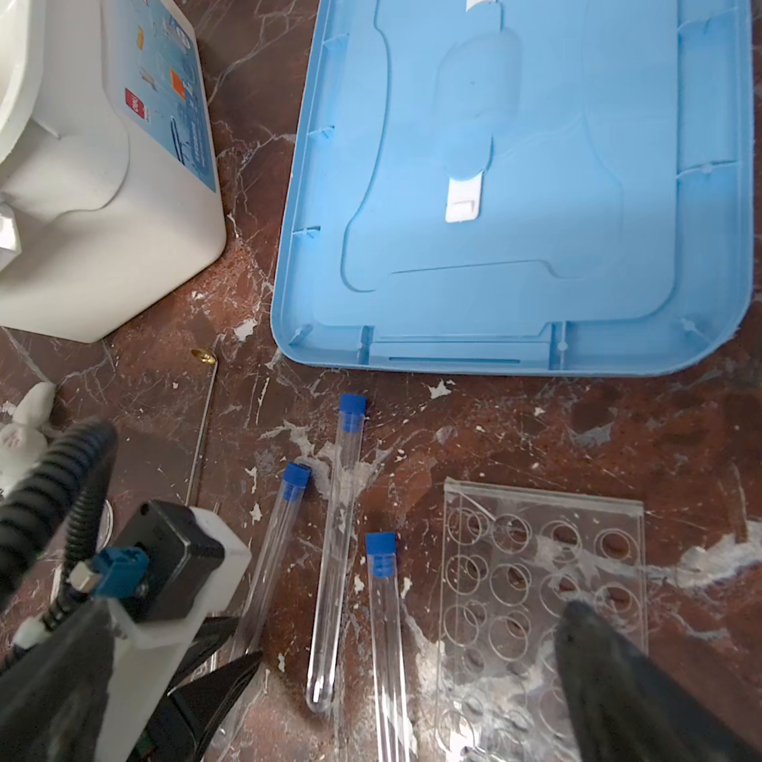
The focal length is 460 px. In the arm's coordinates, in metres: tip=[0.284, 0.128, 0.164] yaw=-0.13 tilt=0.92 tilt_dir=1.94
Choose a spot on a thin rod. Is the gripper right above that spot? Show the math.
Thin rod: pixel (201, 434)
Going straight down, the gripper lands at: (491, 558)
Gap right in the image ≈ -0.201 m
Gap up in the image ≈ 0.074 m
Image right, in the arm's axes = (cos(yaw), sin(yaw)) = (cos(-0.13), sin(-0.13)) = (0.992, -0.130)
Image up, in the arm's axes = (-sin(yaw), cos(yaw)) = (0.130, 0.992)
Move = gap right × image right + gap up × image up = -0.201 × (0.992, -0.130) + 0.074 × (0.130, 0.992) = (-0.190, 0.100) m
Target = tip + move = (0.284, 0.128) + (-0.190, 0.100) = (0.094, 0.228) m
Distance to move = √((-0.190)² + 0.100²) = 0.215 m
Lined up (within 0.02 m)? 0.215 ≥ 0.02, so no
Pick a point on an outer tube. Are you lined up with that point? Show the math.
Outer tube: pixel (279, 548)
Going straight down, the gripper lands at: (491, 558)
Gap right in the image ≈ -0.128 m
Gap up in the image ≈ 0.000 m
Image right, in the arm's axes = (cos(yaw), sin(yaw)) = (cos(-0.13), sin(-0.13)) = (0.992, -0.130)
Image up, in the arm's axes = (-sin(yaw), cos(yaw)) = (0.130, 0.992)
Move = gap right × image right + gap up × image up = -0.128 × (0.992, -0.130) + 0.000 × (0.130, 0.992) = (-0.127, 0.017) m
Target = tip + move = (0.284, 0.128) + (-0.127, 0.017) = (0.157, 0.145) m
Distance to move = √((-0.127)² + 0.017²) = 0.128 m
Lined up (within 0.02 m)? 0.128 ≥ 0.02, so no
